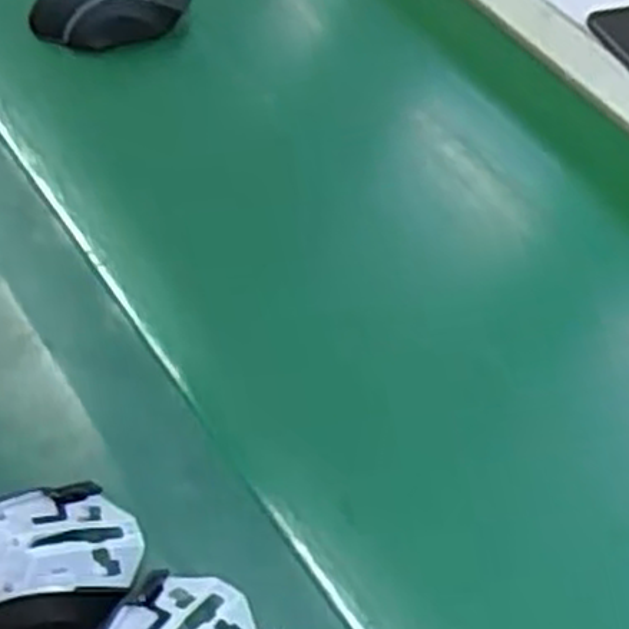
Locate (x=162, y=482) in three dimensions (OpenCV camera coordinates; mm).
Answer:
(-77, 85, 538)

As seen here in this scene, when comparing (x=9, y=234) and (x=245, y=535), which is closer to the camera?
(x=245, y=535)

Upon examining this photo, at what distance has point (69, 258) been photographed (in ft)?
2.078

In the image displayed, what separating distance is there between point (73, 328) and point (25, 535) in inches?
6.73

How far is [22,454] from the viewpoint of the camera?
53.5 cm

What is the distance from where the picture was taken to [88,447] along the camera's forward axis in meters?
0.543

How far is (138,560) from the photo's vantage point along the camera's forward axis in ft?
1.610

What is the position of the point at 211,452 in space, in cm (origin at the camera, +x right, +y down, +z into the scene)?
(-5.4, 7.2, 55.5)

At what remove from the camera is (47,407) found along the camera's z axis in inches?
22.00

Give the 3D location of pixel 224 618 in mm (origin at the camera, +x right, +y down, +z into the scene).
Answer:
(-40, 136, 471)

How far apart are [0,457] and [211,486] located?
10.8cm

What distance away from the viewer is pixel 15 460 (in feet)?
1.744

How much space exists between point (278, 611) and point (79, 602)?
9.3 centimetres

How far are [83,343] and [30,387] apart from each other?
0.055 metres

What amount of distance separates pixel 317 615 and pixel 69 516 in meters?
0.125

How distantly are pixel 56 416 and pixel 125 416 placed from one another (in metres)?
0.040

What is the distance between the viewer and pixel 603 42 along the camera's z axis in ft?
2.815

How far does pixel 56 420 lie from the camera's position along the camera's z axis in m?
0.553

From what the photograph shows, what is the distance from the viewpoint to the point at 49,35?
768 millimetres
